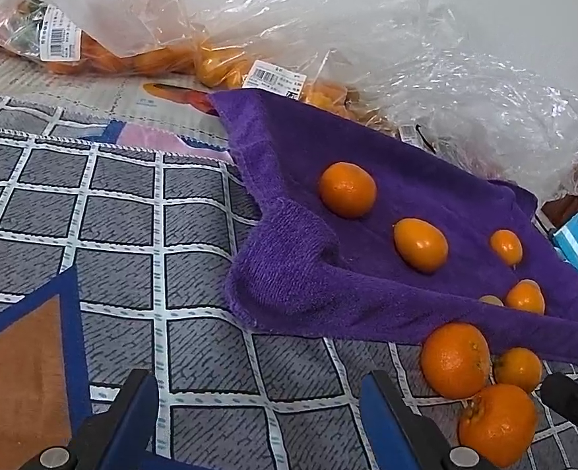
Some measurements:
Can you tell how far point x=559, y=406 is from the camera in cm? Just the number.

16.0

how much further is point x=533, y=213 than point x=417, y=0 from the cam
Answer in cm. Just the number.

8.7

Point x=397, y=375 is how far from the camera in cm? Just the number.

19.4

